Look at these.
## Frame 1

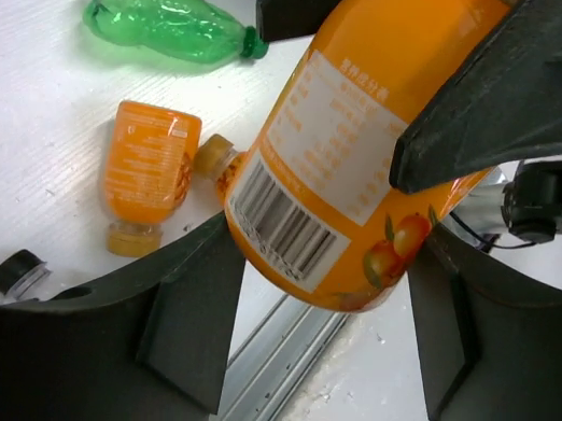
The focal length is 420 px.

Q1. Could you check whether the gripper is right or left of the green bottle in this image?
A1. right

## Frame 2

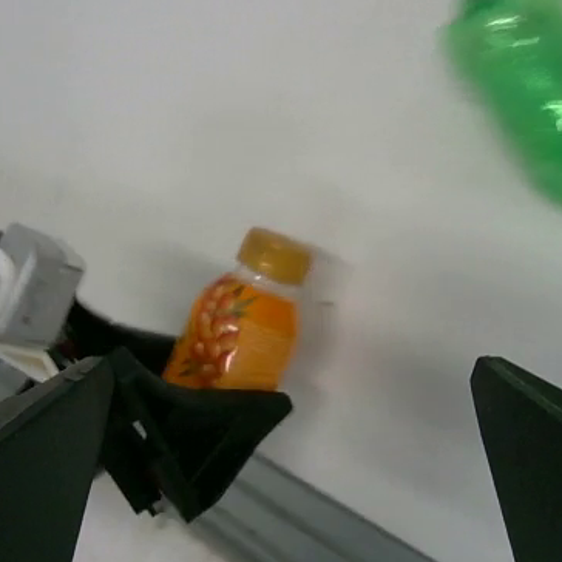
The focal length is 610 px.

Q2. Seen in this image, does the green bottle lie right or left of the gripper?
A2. right

